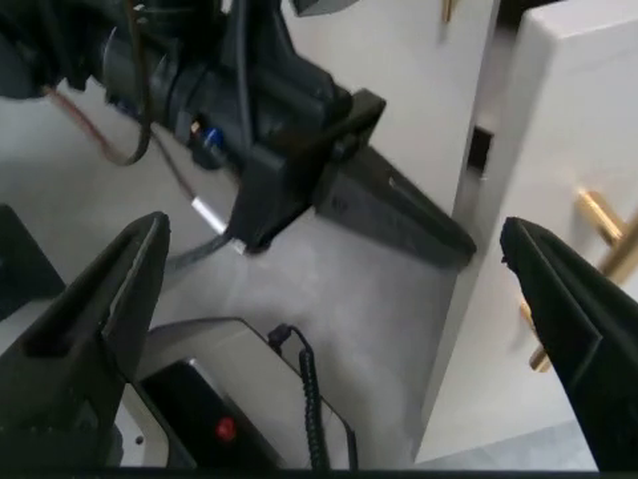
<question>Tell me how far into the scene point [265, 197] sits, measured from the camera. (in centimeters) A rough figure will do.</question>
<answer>It's roughly 18 cm from the lens.</answer>
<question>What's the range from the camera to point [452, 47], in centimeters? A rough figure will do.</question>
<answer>55 cm or so.</answer>
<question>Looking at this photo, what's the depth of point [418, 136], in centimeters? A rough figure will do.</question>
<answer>Roughly 72 cm from the viewpoint.</answer>
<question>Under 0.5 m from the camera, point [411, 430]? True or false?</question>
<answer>false</answer>
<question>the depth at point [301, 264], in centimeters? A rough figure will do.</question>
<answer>Around 103 cm.</answer>
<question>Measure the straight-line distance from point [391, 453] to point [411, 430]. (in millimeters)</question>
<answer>Straight line: 54 mm.</answer>
